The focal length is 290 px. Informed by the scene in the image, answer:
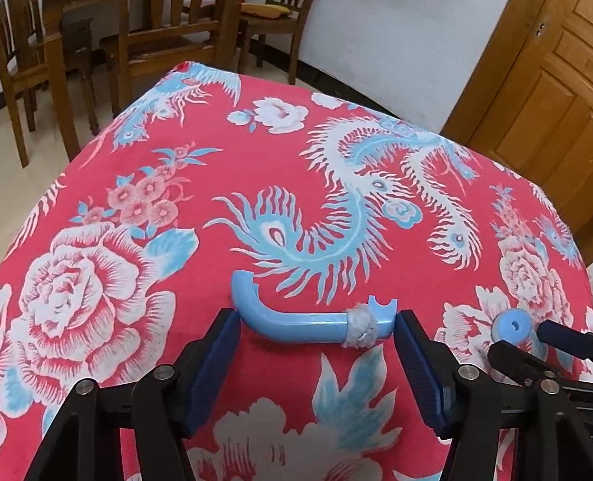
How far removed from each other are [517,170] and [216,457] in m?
1.665

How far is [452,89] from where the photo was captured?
106.6 centimetres

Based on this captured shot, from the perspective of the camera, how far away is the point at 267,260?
17.2cm

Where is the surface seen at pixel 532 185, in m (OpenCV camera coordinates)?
(0.370, -0.087, 0.347)

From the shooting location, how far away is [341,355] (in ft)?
0.473

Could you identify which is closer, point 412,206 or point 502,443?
point 502,443

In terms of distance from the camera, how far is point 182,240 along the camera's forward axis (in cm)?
16.9

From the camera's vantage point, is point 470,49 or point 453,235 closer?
point 453,235

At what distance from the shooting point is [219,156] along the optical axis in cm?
22.2

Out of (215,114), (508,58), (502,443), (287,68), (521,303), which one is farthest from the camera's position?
(287,68)

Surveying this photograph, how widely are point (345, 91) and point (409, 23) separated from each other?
571 mm

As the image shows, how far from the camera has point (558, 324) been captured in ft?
0.504

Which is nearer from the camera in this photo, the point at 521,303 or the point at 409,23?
the point at 521,303

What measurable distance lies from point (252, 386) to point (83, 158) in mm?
219

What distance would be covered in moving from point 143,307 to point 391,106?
5.023 ft

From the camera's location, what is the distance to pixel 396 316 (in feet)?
0.369

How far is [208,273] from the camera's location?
0.159 m

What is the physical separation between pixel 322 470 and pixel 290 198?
172 millimetres

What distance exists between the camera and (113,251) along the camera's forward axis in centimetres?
15.3

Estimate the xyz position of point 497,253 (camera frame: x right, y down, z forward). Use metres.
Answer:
(0.181, 0.013, 0.221)

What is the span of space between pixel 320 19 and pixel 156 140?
1666 millimetres

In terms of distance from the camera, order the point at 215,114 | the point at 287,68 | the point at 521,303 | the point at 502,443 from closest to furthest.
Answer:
the point at 502,443 → the point at 521,303 → the point at 215,114 → the point at 287,68

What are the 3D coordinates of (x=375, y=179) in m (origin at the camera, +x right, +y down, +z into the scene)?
(0.068, -0.053, 0.243)
